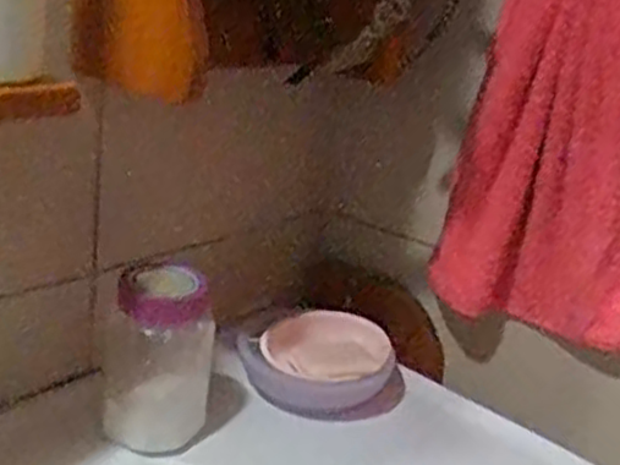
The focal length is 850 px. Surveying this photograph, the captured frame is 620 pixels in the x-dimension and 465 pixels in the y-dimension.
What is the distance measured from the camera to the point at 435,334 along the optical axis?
0.803 meters

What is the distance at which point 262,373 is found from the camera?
68.6 centimetres

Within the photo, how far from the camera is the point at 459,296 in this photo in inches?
30.43

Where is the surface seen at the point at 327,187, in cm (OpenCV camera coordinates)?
(1.6, -4.2, 79.8)

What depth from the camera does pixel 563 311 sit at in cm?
70.8

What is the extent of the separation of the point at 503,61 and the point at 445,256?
0.606 feet

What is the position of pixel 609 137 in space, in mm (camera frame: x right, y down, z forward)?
(222, -70, 642)

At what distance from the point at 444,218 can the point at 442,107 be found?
0.331ft

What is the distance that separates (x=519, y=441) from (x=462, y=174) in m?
0.224

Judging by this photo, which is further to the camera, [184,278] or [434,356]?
[434,356]

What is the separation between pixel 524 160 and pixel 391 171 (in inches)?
4.96

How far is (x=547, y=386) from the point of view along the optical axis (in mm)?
748

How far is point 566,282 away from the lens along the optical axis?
698 millimetres

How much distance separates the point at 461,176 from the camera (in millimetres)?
734

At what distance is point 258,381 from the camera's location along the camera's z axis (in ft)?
2.265

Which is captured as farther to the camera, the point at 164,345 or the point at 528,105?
the point at 528,105

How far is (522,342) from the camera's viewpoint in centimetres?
74.9

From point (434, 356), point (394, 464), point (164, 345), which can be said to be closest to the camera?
point (164, 345)

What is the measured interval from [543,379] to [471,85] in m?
0.263

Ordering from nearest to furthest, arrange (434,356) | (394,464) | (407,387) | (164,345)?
(164,345) → (394,464) → (407,387) → (434,356)

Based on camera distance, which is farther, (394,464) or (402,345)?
(402,345)

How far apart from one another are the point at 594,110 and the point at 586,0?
0.081m

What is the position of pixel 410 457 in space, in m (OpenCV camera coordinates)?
(0.076, 0.171, 0.651)
